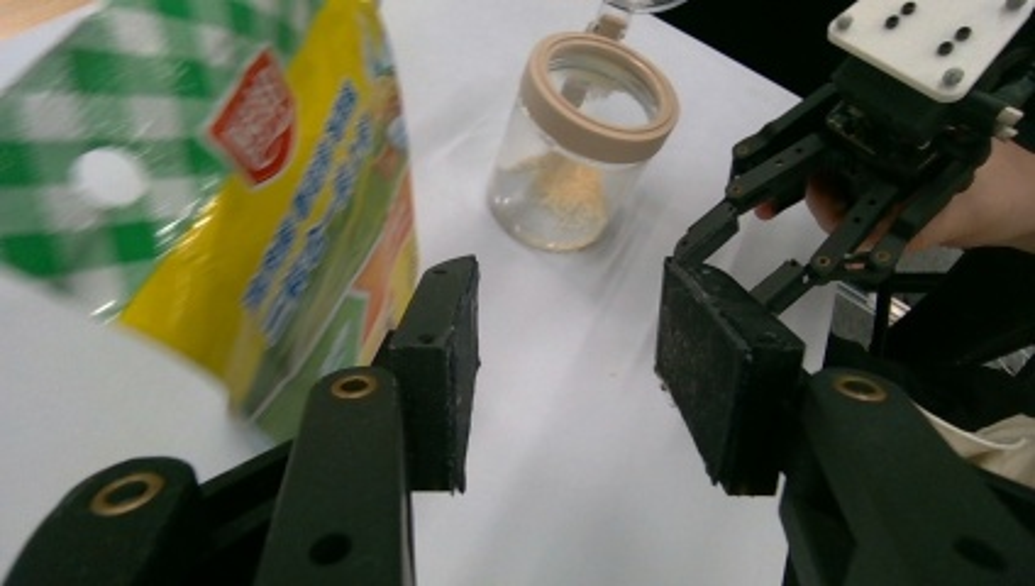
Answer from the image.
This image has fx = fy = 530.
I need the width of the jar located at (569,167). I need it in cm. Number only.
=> 7.3
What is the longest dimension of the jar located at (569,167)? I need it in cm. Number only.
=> 11.9
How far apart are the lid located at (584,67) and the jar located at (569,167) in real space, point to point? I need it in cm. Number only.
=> 6.3
